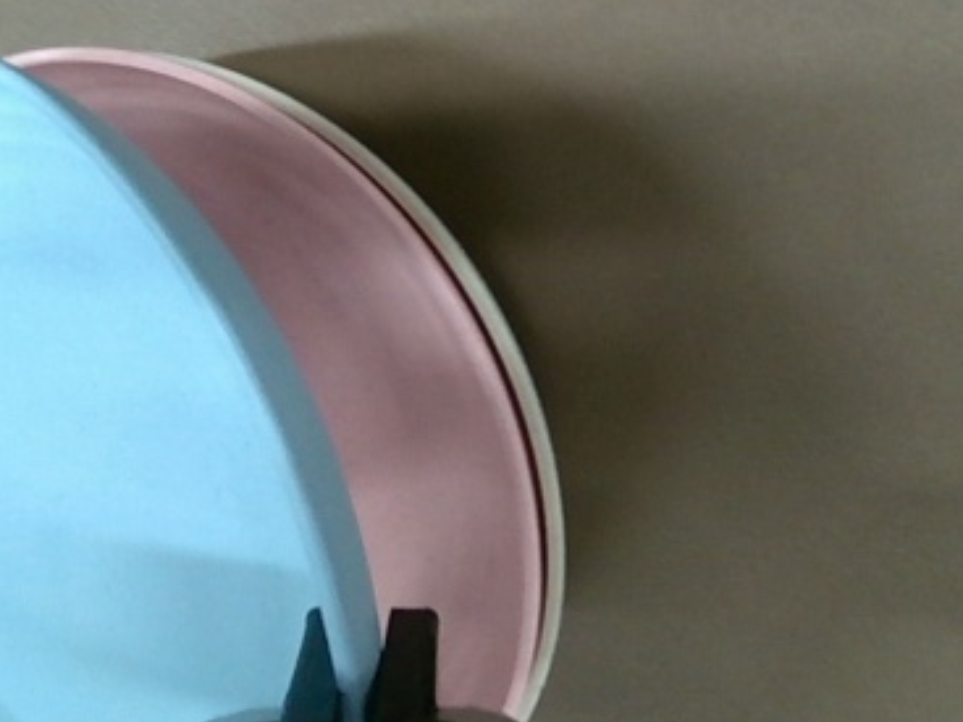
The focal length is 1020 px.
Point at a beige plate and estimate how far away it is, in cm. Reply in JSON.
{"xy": [549, 518], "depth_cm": 20.0}
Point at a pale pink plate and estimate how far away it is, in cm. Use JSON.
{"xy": [410, 424], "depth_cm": 19.7}
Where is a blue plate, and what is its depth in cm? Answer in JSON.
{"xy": [17, 450], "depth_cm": 21.1}
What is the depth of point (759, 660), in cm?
21.1
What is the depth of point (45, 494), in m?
0.210
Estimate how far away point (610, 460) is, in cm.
21.0
